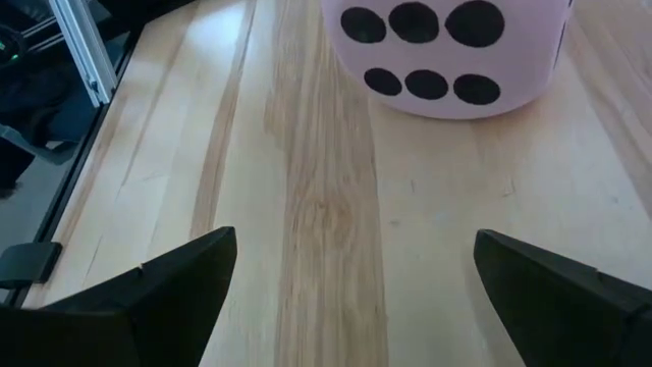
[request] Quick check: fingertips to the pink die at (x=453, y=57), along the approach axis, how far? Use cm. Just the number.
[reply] 2.9
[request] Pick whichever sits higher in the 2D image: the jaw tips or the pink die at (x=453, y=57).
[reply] the pink die at (x=453, y=57)
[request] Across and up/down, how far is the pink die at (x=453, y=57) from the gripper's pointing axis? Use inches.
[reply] 1.3 right, then 2.2 up
